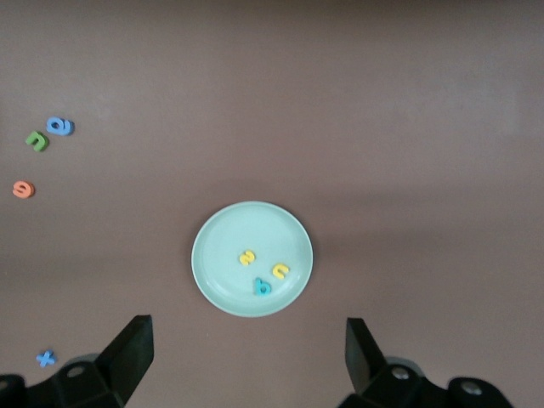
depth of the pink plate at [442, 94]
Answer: I don't see any pink plate in this image.
Point to the green plate, then give the depth in centimetres.
Answer: [222, 247], 55 cm
Can you tell how far pixel [484, 348] is from the camera?
Answer: I'd estimate 64 cm.
